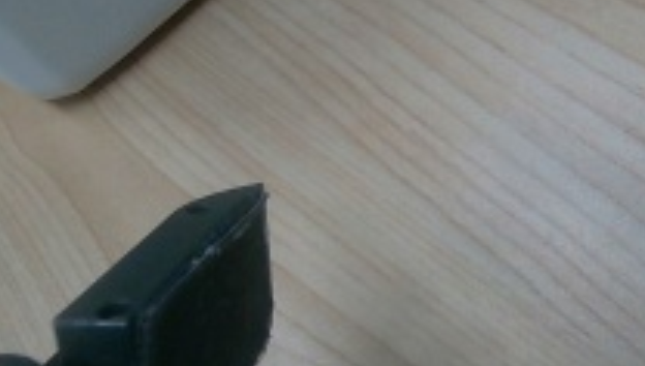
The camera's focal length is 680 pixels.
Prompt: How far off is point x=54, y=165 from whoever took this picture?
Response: 0.190 metres.

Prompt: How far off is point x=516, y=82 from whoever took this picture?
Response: 0.146 metres.

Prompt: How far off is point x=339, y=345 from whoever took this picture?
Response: 0.127 metres.

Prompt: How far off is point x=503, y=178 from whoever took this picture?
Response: 0.133 metres.

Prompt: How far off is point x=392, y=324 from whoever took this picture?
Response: 0.125 metres.

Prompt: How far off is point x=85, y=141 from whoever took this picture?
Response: 0.191 metres.

